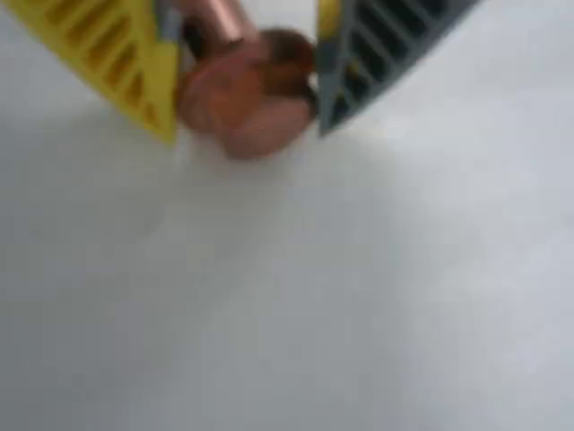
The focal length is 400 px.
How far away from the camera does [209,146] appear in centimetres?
13.5

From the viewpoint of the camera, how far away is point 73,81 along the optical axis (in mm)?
136

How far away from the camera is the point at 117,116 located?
0.451ft

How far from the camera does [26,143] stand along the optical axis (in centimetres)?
14.4

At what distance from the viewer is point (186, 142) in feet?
0.446

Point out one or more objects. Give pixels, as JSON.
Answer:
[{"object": "copper bolt", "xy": [247, 95]}]

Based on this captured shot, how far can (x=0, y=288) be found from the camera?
160 mm

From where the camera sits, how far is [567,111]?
0.398 feet

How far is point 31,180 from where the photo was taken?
0.147 m
